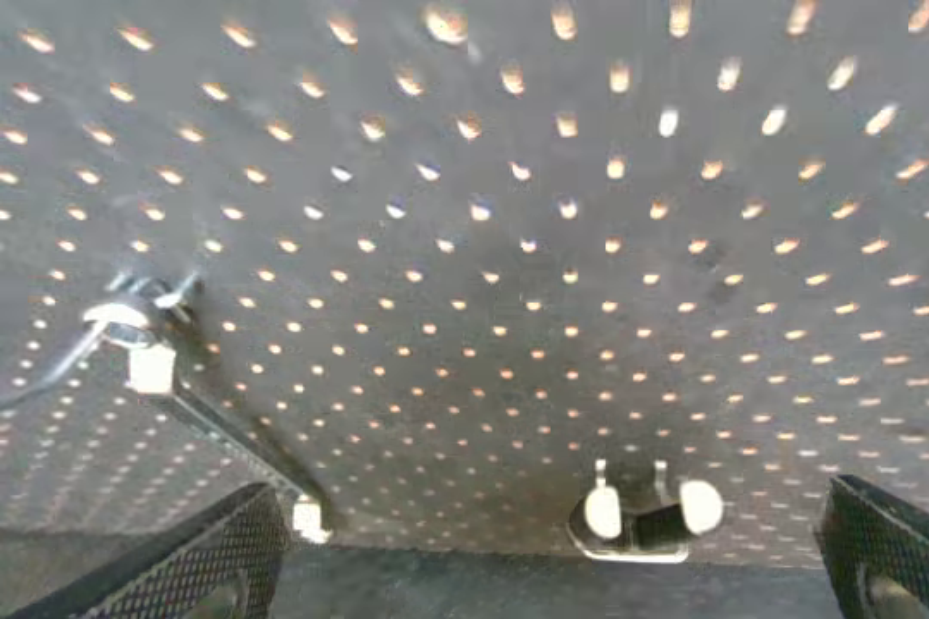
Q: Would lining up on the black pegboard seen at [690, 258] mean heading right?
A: yes
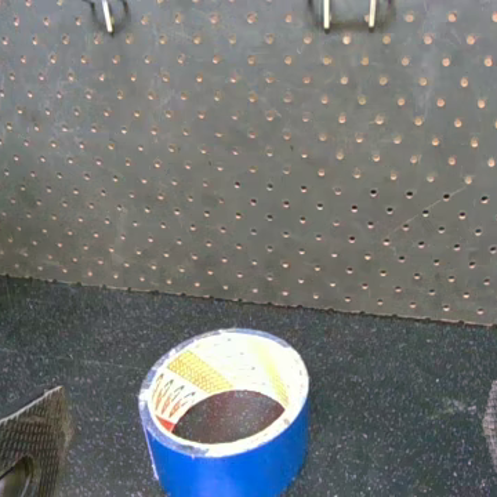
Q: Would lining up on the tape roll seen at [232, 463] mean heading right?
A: no
